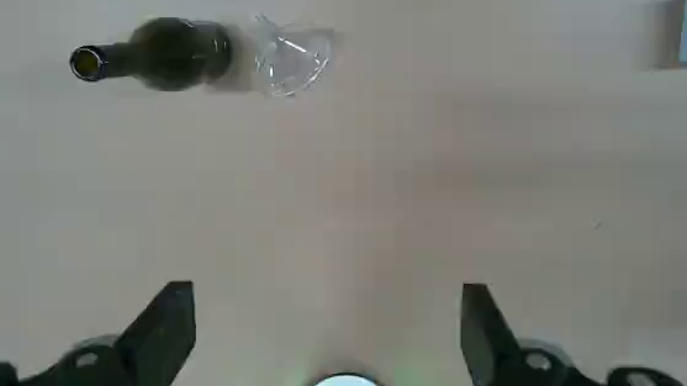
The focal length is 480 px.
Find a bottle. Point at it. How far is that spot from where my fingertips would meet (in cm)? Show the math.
Where the fingertips would meet: at (330, 292), depth ≈ 15.6 cm
Bottle: at (172, 53), depth ≈ 50.8 cm
Ahead = object depth - fingertip depth = 50.8 - 15.6 = 35.2 cm
Right of the fingertips ≈ -18.8 cm
Down from the fingertips ≈ -14.0 cm
Total distance = √(ahead² + right² + down²) = √(35.2² + (-18.8)² + (-14.0)²) = 42.3 cm
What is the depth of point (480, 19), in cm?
65.8
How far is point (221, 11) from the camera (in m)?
0.659
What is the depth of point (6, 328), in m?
0.760
